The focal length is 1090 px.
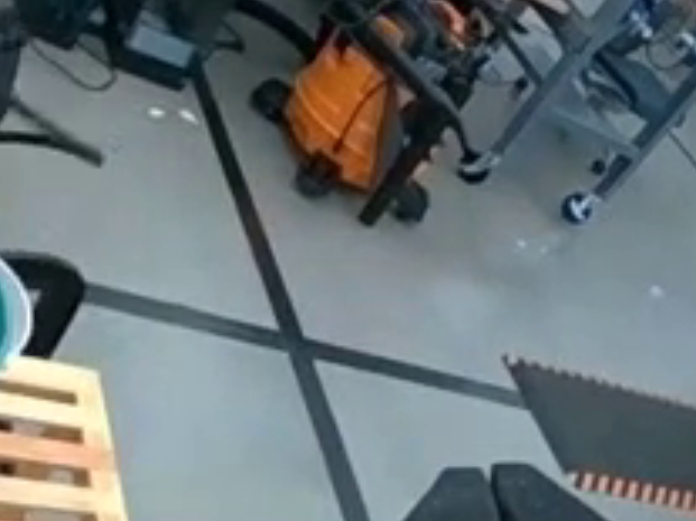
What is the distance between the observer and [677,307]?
417.4cm

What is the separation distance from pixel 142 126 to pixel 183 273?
0.597 meters

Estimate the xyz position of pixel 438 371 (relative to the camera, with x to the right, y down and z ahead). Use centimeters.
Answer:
(23.9, 29.6, 285.8)

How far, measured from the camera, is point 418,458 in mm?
2508

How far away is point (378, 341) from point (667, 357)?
4.596 ft

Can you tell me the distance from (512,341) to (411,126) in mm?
703

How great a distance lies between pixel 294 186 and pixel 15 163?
0.906 metres

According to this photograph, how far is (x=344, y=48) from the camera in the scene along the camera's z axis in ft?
10.474

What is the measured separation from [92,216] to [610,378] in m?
1.714

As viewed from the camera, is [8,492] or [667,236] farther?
[667,236]

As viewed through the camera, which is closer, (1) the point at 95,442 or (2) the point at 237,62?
(1) the point at 95,442

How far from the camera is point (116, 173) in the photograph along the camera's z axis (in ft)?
8.934

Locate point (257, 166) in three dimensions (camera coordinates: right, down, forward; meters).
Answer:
(-0.262, -0.267, 3.173)

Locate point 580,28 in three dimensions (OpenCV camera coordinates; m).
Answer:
(0.784, -0.779, 3.704)

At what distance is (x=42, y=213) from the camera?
2.435 m

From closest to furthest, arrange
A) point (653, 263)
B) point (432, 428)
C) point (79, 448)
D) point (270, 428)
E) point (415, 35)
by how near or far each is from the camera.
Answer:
point (79, 448) → point (270, 428) → point (432, 428) → point (415, 35) → point (653, 263)

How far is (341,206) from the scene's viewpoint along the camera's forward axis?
3282 mm

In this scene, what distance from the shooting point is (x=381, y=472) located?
239.4 cm

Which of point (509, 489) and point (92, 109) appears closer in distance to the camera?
point (509, 489)

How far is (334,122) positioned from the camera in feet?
10.392

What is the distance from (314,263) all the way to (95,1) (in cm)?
96.5

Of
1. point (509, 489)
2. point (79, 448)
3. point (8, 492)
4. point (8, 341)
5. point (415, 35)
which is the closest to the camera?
point (509, 489)

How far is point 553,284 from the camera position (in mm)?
3697
